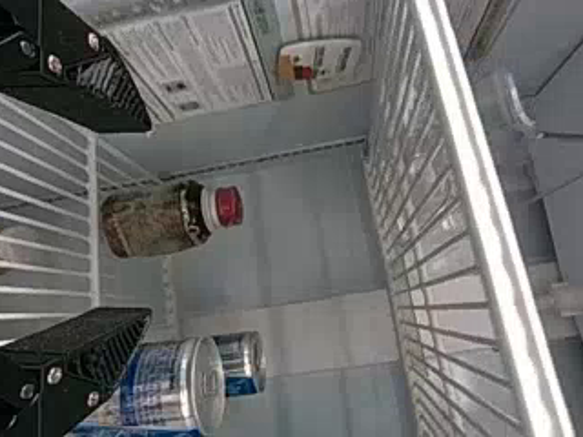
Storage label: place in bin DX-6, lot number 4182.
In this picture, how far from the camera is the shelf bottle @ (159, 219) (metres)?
0.358 m

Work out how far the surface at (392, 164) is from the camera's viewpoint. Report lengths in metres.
0.347 m

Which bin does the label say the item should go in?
The item should go in bin DX-6.

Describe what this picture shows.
A black robotic gripper reaches into what looks like a white freezer or cooler with wire racks, where a dark bottle with a red cap and some blue and silver cans are lying.

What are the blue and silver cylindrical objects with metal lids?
Cans

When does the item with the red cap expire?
Can't tell from the photo

